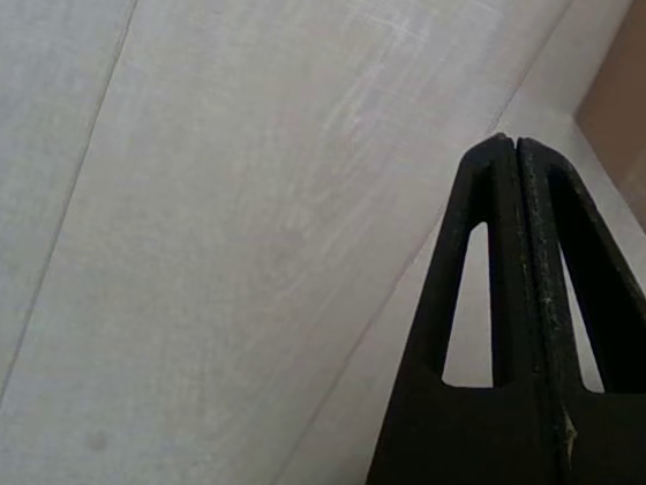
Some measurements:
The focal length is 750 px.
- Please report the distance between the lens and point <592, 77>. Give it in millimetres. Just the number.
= 373
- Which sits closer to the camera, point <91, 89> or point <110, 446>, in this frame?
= point <91, 89>
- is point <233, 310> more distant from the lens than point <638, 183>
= yes
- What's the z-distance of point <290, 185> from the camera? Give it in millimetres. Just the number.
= 403
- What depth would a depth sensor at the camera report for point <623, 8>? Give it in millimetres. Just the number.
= 352
